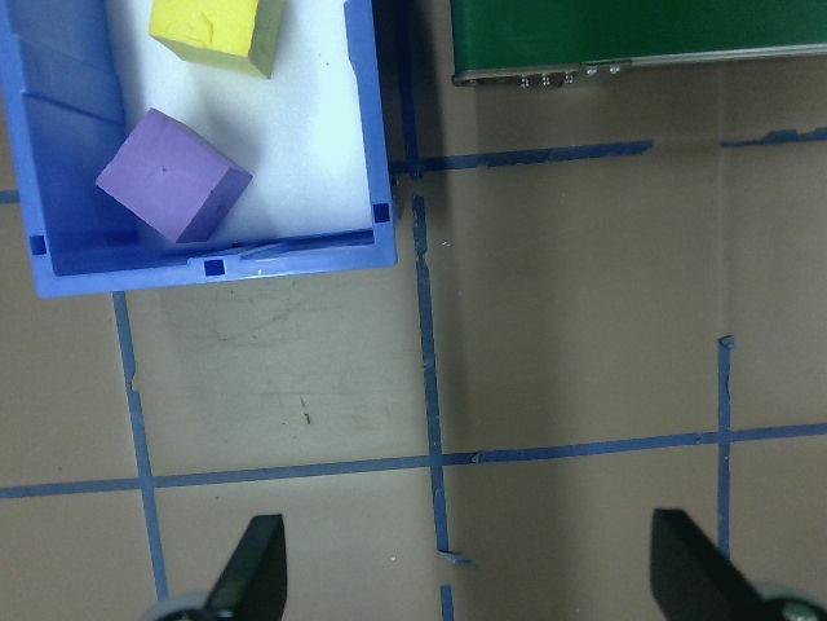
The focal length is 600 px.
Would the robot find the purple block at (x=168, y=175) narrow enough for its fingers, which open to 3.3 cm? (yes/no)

no

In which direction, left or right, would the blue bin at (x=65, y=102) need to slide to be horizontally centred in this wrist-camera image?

right

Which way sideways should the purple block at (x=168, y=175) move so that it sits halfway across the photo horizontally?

right

